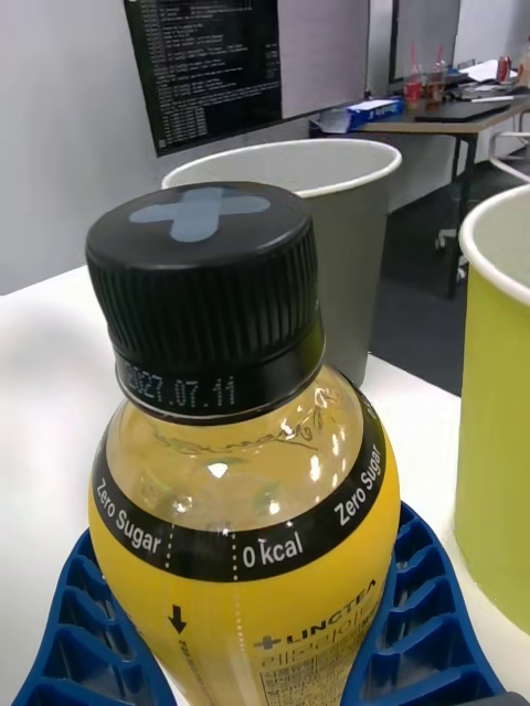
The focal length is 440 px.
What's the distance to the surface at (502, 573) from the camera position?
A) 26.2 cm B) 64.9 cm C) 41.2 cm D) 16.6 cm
A)

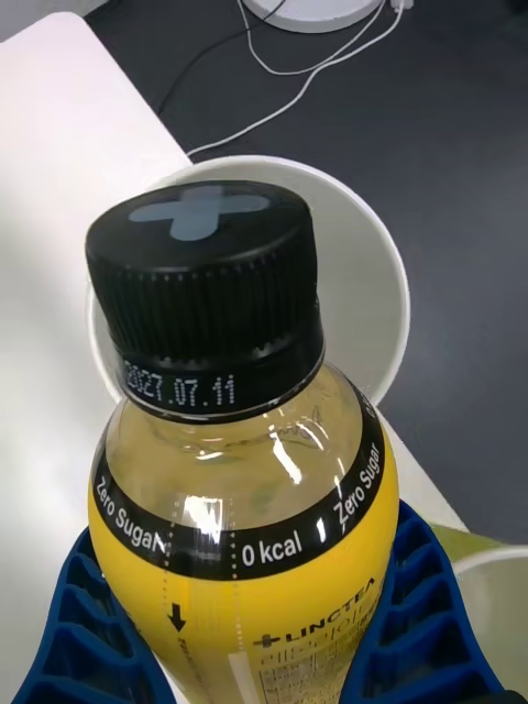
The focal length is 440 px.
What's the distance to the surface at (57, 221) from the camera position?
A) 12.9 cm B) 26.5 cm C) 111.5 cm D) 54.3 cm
D)

